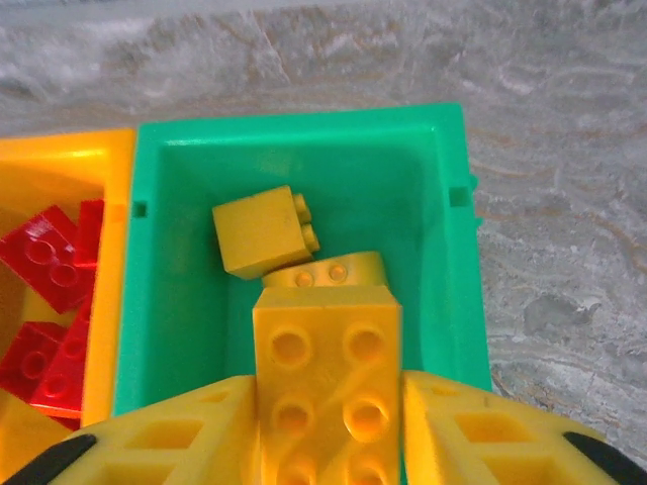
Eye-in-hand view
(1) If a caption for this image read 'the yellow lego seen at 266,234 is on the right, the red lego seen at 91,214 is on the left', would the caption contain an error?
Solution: No
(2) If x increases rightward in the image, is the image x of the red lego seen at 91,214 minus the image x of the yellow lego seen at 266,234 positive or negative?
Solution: Negative
